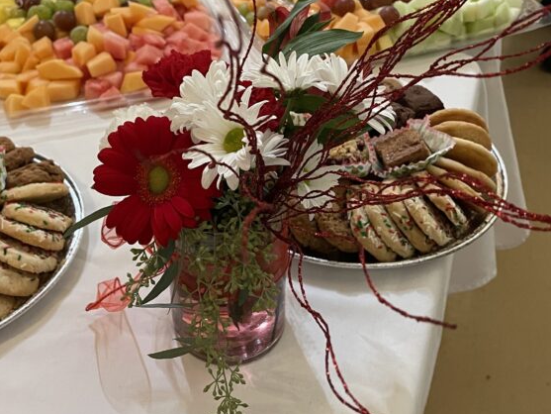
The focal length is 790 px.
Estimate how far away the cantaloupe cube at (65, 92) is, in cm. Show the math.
Endpoints: (48, 91), (79, 91)
Physical span ≈ 5.3 cm
Apparent span = 79 - 48 = 31 px
Depth = focal length × physical span / apparent span = 790 × 5.3 / 31 = 135.1 cm
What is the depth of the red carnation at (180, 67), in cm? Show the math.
Endpoints: (151, 93), (210, 51)
Physical span ≈ 6.9 cm
Apparent span = √((210 - 151)² + (93 - 51)²) = 72 px
Depth = focal length × physical span / apparent span = 790 × 6.9 / 72 = 75.7 cm
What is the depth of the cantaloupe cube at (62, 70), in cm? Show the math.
Endpoints: (37, 70), (80, 69)
Physical span ≈ 7.3 cm
Apparent span = √((80 - 37)² + (70 - 69)²) = 43 px
Depth = focal length × physical span / apparent span = 790 × 7.3 / 43 = 134.1 cm
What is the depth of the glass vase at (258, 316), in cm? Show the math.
Endpoints: (178, 344), (285, 247)
Physical span ≈ 14.8 cm
Apparent span = √((285 - 178)² + (344 - 247)²) = 144 px
Depth = focal length × physical span / apparent span = 790 × 14.8 / 144 = 81.2 cm
